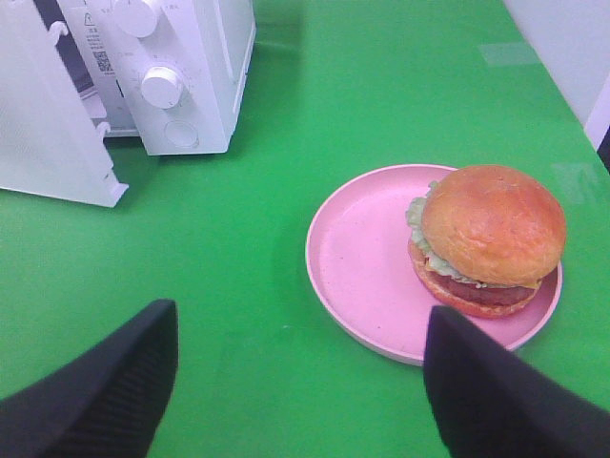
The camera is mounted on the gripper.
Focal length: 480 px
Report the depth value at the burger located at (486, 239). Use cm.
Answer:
33.5 centimeters
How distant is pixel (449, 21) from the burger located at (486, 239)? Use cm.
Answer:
51.0 centimeters
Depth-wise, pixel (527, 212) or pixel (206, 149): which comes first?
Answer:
pixel (527, 212)
